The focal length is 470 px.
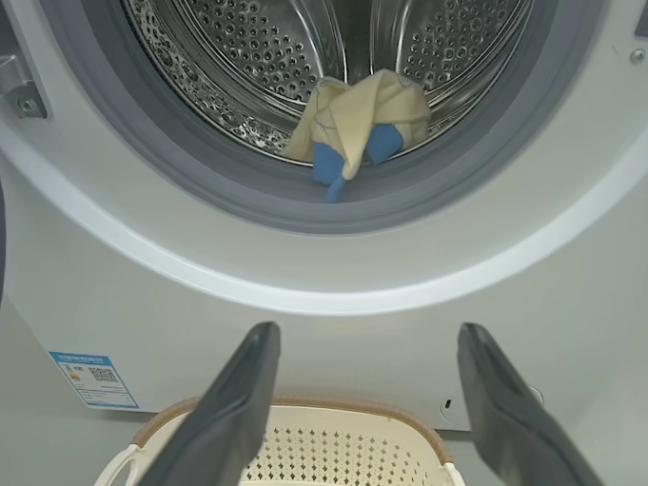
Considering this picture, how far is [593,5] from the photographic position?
25.9cm

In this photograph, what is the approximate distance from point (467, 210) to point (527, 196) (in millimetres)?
46

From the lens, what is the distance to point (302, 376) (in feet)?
1.609

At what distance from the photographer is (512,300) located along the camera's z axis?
38.8cm

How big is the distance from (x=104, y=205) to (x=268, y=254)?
136mm

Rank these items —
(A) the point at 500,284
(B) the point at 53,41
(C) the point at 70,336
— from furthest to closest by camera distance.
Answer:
(C) the point at 70,336 → (A) the point at 500,284 → (B) the point at 53,41

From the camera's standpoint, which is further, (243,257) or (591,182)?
(243,257)

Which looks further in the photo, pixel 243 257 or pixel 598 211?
pixel 243 257

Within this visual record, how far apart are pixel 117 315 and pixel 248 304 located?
13.0 centimetres

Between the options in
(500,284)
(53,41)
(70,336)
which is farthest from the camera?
(70,336)

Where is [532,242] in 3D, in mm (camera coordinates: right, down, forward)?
(165, -1, 360)

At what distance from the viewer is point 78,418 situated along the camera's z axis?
604 mm

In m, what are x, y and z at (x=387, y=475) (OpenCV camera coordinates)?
(0.066, 0.248, 0.479)

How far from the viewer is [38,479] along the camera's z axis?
21.56 inches

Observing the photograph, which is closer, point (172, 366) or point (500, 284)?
point (500, 284)

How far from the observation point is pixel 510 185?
1.119 feet

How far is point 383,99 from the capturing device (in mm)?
390

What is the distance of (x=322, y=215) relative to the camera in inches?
14.87

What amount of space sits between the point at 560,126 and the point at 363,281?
0.202 m

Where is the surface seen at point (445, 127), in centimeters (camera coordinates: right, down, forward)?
(9.5, -9.1, 36.7)

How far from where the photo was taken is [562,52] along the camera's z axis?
0.276 meters

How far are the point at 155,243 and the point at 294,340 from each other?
15.3 cm

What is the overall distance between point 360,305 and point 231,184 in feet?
0.503
